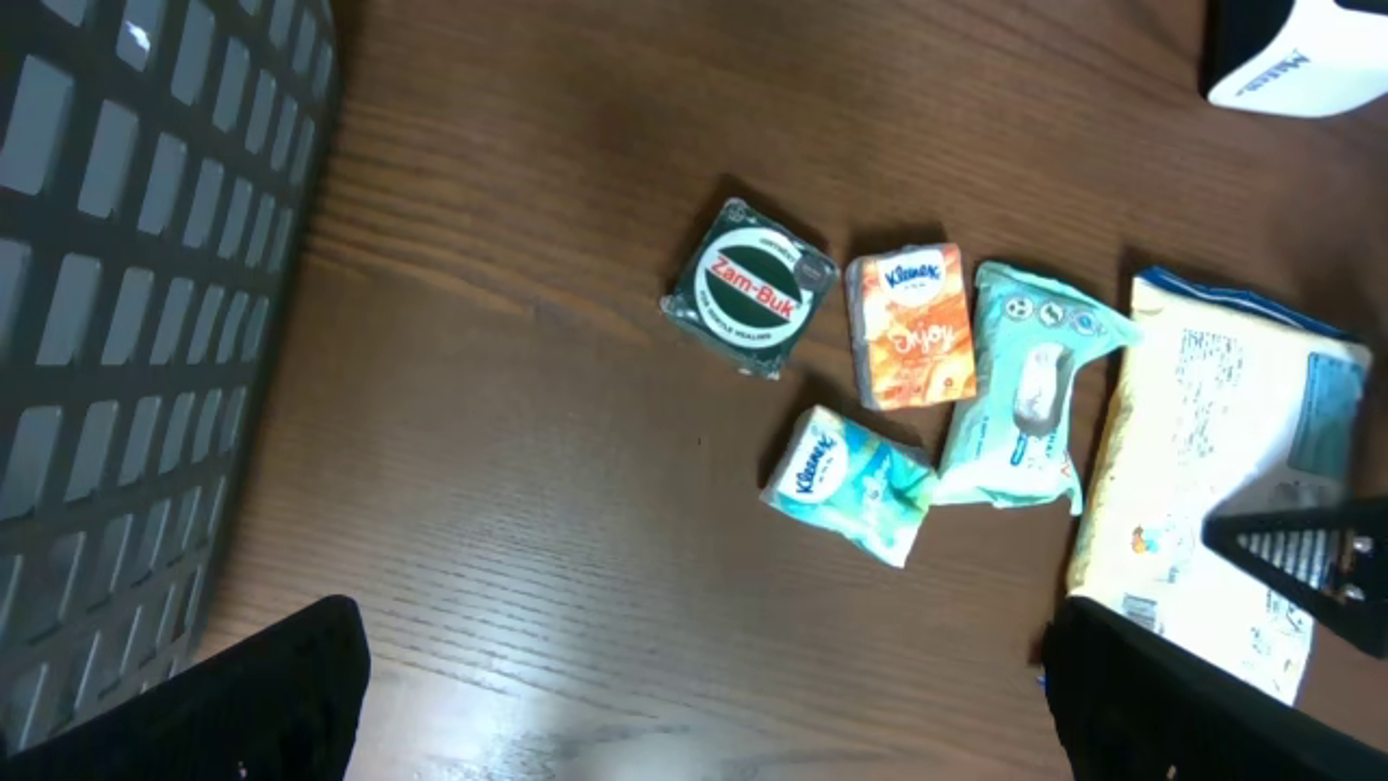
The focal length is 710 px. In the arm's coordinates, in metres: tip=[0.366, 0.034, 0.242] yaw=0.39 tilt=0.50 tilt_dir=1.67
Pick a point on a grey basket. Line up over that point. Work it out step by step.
Grey basket: at (165, 94)
Going straight down, the gripper lands at: (617, 469)
Offset right in the picture ≈ -0.122 m
Offset up in the picture ≈ 0.110 m
Picture right, in the arm's axes = (cos(yaw), sin(yaw)) = (cos(0.39), sin(0.39)) = (0.925, 0.380)
Picture up, in the arm's axes = (-sin(yaw), cos(yaw)) = (-0.380, 0.925)
Move = offset right × picture right + offset up × picture up = -0.122 × (0.925, 0.380) + 0.110 × (-0.380, 0.925) = (-0.155, 0.055) m
Target = tip + move = (0.366, 0.034) + (-0.155, 0.055) = (0.211, 0.089) m
Length of the move = √((-0.155)² + 0.055²) = 0.164 m
Lined up to begin with (within 0.02 m)? 0.164 ≥ 0.02, so no
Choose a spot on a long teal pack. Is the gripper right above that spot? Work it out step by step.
Long teal pack: at (1048, 328)
Going straight down, the gripper lands at: (617, 469)
Offset right in the picture ≈ 0.202 m
Offset up in the picture ≈ 0.070 m
Picture right, in the arm's axes = (cos(yaw), sin(yaw)) = (cos(0.39), sin(0.39)) = (0.925, 0.380)
Picture up, in the arm's axes = (-sin(yaw), cos(yaw)) = (-0.380, 0.925)
Move = offset right × picture right + offset up × picture up = 0.202 × (0.925, 0.380) + 0.070 × (-0.380, 0.925) = (0.160, 0.142) m
Target = tip + move = (0.366, 0.034) + (0.160, 0.142) = (0.526, 0.176) m
Length of the move = √(0.160² + 0.142²) = 0.214 m
Lined up (within 0.02 m)? 0.214 ≥ 0.02, so no
